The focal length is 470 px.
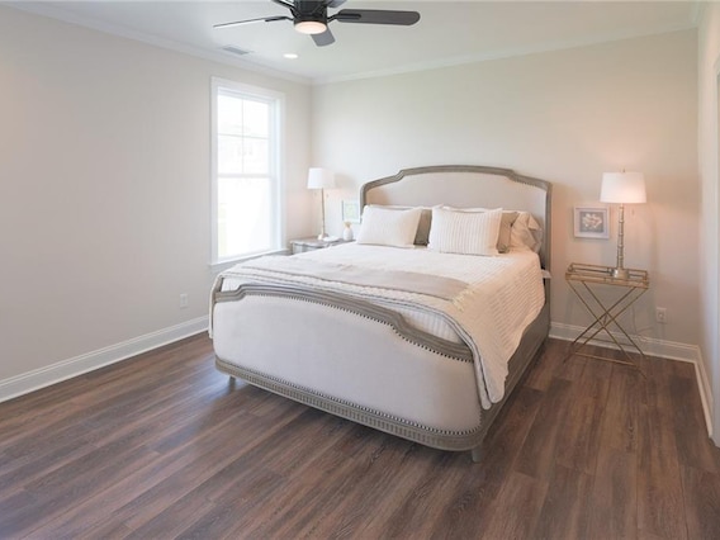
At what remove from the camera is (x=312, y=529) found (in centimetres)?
189

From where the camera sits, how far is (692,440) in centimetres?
260

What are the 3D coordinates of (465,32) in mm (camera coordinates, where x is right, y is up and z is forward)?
(823, 1856, 3700)

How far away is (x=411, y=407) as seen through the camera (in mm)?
2402

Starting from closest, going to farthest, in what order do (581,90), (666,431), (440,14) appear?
1. (666,431)
2. (440,14)
3. (581,90)

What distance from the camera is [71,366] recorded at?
3.35 metres

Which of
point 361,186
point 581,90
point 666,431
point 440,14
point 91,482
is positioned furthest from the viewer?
point 361,186

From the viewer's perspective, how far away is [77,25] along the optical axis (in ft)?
10.6

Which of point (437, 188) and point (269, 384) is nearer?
point (269, 384)

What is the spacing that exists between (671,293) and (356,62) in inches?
136

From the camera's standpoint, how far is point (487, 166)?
446cm

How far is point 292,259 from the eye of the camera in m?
3.46

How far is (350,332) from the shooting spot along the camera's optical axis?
8.36 feet

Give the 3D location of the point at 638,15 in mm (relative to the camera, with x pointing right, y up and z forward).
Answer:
(1981, 1814, 3429)

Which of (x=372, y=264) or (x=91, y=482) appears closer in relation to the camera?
(x=91, y=482)

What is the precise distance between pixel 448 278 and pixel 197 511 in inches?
72.2

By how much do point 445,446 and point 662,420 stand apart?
56.7 inches

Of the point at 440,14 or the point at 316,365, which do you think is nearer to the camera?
the point at 316,365

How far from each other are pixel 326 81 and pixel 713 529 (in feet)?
16.5

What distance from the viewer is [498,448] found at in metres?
2.52

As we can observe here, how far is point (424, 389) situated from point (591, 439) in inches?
40.9

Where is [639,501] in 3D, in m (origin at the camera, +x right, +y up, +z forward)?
(1.22, -1.01, 2.10)

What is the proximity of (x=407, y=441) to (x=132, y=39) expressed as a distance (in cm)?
355
